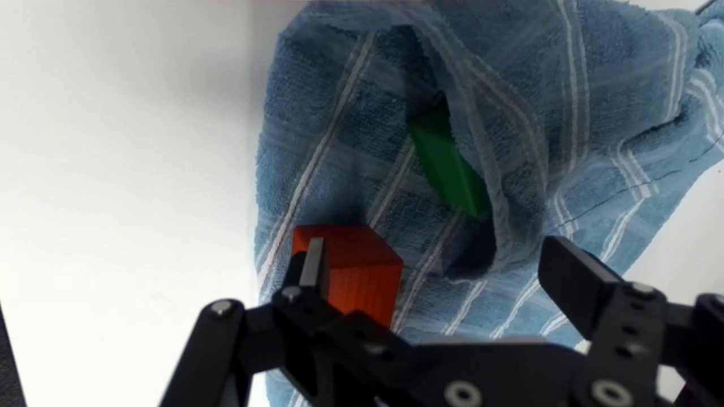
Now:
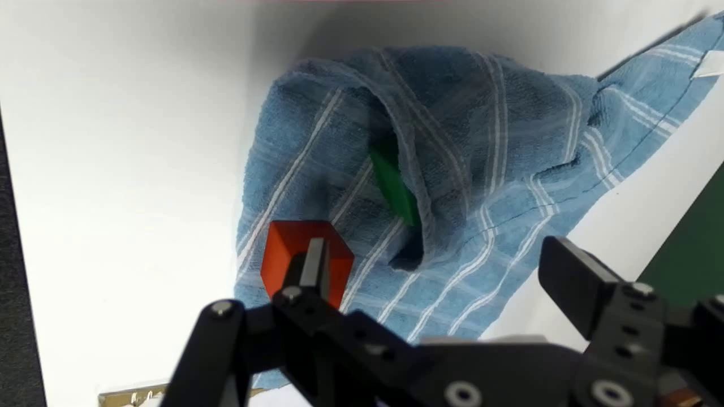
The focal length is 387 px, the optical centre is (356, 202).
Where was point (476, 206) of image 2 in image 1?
[552, 188]
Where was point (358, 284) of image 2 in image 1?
[409, 303]
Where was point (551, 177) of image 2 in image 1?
[647, 143]
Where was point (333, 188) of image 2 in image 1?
[368, 181]
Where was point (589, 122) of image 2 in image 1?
[696, 61]
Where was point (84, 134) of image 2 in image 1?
[53, 126]
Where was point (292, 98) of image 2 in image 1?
[305, 55]
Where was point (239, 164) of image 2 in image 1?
[249, 156]
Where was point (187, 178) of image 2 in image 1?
[187, 178]
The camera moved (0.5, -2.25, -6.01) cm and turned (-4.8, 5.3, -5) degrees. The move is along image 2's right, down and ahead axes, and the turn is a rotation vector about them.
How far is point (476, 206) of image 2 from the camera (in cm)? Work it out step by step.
Same point in image 1: (552, 188)
Lens distortion: small
With the camera's turn undone = (552, 188) rotated by (4.8, -5.3, 5) degrees = (512, 172)
Parallax in x = 512 - 476 = 36 px
Pixels from centre = 512 - 356 = 156 px
Depth = (focal length · move right - pixels from centre · move ahead) / parallax = (387 · 0.5 - 156 · (-6.01)) / 36 = (193.5 - (-937.56)) / 36 = 1131.06 / 36 = 31.4 cm
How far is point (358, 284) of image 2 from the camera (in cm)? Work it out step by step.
Same point in image 1: (409, 303)
Lens distortion: small
With the camera's turn undone = (409, 303) rotated by (4.8, -5.3, 5) degrees = (365, 271)
Parallax in y = 271 - 284 = -13 px
Pixels from centre = 271 - 202 = 69 px
Depth = (focal length · move down - pixels from centre · move ahead) / parallax = (387 · (-2.25) - 69 · (-6.01)) / (-13) = (-870.75 - (-414.69)) / (-13) = -456.06 / (-13) = 35.1 cm
